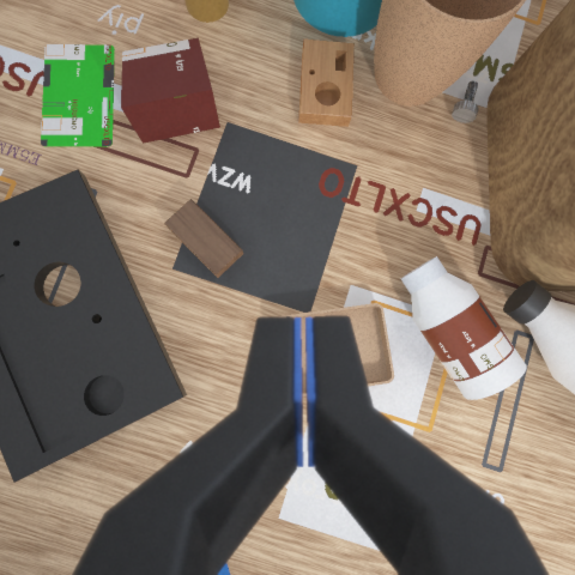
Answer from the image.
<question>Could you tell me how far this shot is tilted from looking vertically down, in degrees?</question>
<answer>8</answer>
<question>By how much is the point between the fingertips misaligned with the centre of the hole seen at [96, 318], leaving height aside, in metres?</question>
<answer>0.131</answer>
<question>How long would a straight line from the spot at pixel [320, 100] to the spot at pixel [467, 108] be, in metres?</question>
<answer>0.116</answer>
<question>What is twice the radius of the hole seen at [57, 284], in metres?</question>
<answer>0.032</answer>
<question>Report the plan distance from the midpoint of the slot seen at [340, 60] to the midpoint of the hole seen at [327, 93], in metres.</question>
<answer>0.030</answer>
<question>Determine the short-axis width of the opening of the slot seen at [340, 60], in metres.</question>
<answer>0.008</answer>
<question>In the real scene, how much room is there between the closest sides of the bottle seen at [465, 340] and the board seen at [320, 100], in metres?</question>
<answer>0.127</answer>
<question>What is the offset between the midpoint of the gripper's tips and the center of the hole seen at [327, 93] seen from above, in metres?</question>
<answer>0.200</answer>
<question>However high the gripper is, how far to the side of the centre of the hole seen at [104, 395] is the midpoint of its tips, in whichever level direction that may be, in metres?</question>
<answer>0.126</answer>
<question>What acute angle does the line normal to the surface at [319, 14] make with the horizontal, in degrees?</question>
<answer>0</answer>
